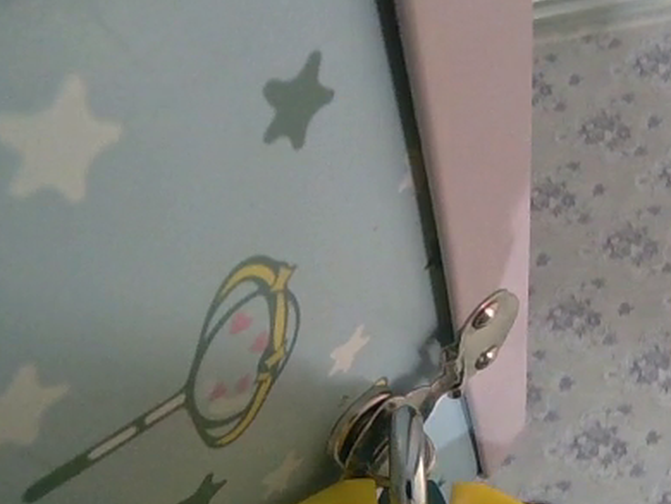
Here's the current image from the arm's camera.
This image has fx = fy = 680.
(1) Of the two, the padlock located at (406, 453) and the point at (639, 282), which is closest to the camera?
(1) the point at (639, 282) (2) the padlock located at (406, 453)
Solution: 2
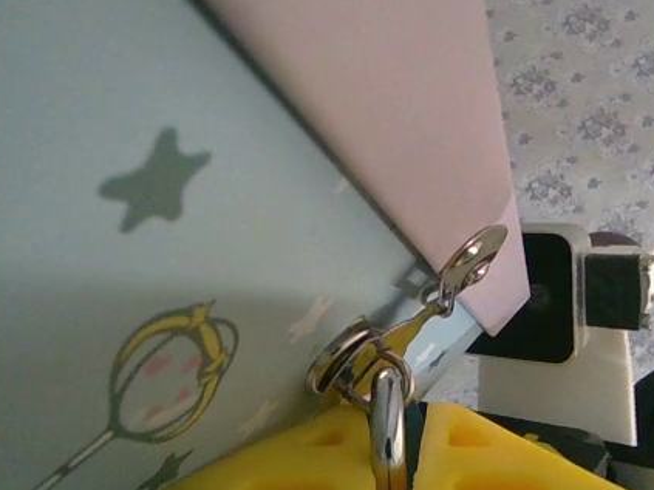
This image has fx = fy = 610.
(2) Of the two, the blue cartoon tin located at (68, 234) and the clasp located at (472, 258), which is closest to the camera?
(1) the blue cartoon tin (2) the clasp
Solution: 1
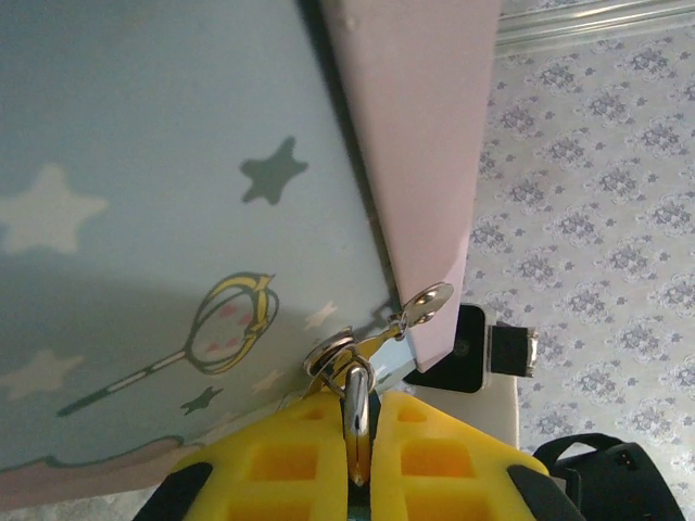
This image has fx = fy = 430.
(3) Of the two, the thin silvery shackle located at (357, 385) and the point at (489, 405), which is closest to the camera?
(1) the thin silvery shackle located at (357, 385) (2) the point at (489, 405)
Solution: 1
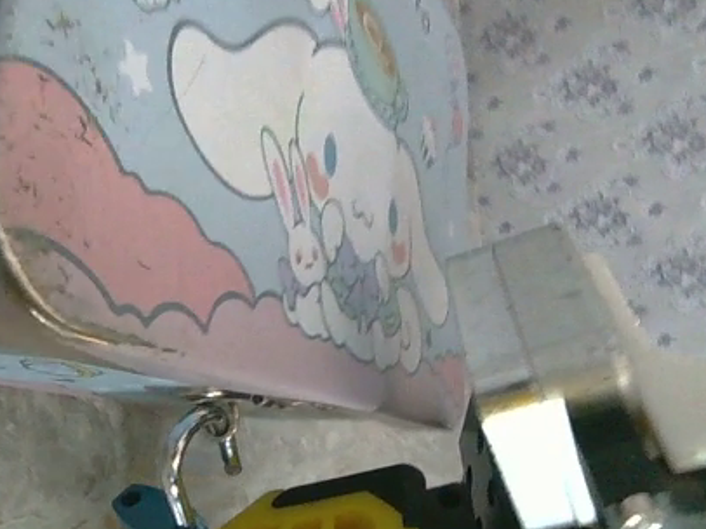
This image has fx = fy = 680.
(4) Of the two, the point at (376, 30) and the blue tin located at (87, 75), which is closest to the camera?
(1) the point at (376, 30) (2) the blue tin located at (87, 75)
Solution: 2
